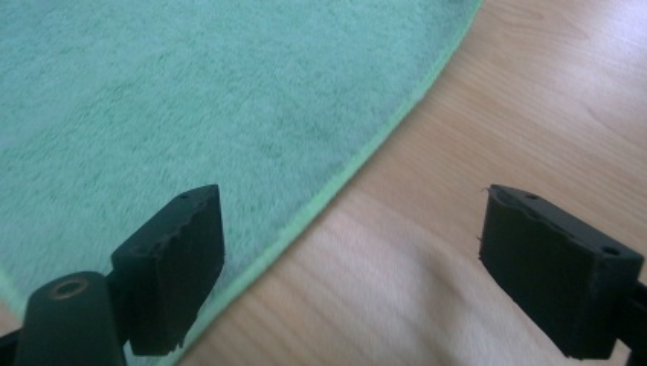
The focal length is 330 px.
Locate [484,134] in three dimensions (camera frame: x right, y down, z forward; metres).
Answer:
(0.073, -0.022, 0.150)

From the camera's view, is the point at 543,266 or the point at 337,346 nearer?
the point at 543,266

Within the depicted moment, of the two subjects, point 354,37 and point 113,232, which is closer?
point 113,232

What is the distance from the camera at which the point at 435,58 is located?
0.170m

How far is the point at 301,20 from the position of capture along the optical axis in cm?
18.4

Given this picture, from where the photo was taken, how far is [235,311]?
0.118 meters

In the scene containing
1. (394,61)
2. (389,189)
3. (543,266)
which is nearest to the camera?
(543,266)

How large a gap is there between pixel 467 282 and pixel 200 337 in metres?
0.097

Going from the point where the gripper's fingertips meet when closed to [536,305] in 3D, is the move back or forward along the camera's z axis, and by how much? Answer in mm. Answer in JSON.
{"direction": "back", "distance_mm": 44}

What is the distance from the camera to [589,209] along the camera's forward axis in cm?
13.2

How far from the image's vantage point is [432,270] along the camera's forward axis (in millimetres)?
123

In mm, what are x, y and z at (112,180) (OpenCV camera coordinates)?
(-81, -1, 127)

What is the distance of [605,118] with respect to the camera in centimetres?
15.2

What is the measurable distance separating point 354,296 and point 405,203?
42 millimetres

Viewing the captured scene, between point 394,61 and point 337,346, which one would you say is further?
point 394,61

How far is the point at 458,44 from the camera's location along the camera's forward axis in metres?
0.175

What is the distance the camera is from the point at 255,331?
0.114m

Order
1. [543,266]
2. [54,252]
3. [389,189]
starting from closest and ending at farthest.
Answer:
1. [543,266]
2. [54,252]
3. [389,189]

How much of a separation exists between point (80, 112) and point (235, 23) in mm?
90

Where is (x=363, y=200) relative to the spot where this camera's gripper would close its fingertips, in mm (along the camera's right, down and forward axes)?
(8, 1, 24)

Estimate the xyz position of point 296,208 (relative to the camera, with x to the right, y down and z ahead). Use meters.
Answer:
(-0.010, 0.010, 0.124)

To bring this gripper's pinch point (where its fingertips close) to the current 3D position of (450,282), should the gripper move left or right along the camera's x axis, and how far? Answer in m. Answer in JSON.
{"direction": "right", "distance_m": 0.038}

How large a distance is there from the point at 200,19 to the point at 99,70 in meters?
0.059

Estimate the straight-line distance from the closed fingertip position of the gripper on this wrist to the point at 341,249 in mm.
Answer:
24

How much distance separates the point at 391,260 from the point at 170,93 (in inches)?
5.03

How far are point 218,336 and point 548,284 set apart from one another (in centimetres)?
10.0

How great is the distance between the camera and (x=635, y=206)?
0.434ft
